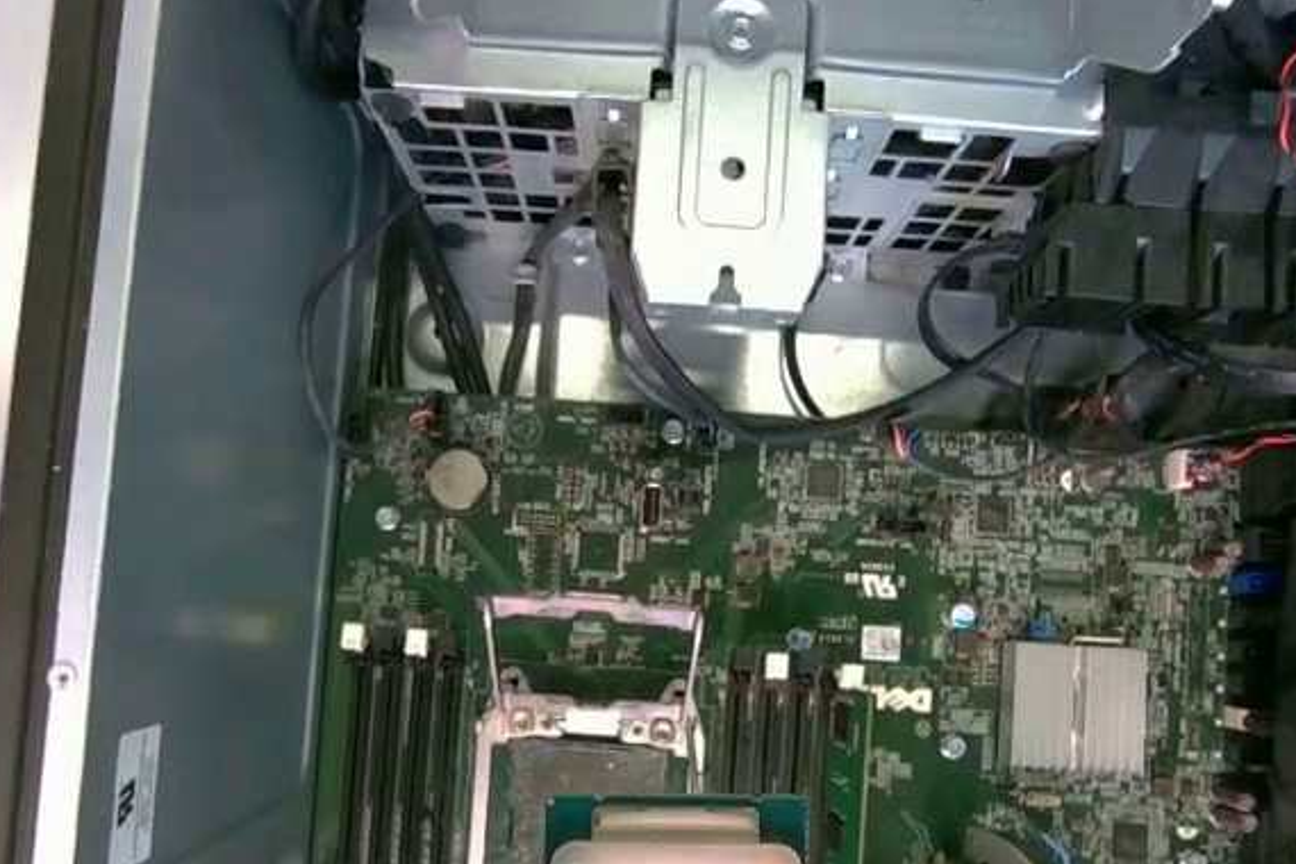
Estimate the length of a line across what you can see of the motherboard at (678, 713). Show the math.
Physical span ≈ 30.1 cm
Edge pixels: (323, 697), (1222, 738)
Span in pixels = √((1222 - 323)² + (738 - 697)²) = 900 px
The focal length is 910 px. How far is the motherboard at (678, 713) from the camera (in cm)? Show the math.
Depth = focal length × physical span / span in pixels = 910 × 30.1 / 900 = 30.4 cm
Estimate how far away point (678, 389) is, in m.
0.26
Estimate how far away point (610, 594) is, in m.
0.30
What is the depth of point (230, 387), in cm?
22.4
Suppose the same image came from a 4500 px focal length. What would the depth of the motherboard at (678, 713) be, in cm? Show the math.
Depth = focal length × physical span / span in pixels = 4500 × 30.1 / 900 = 150.5 cm
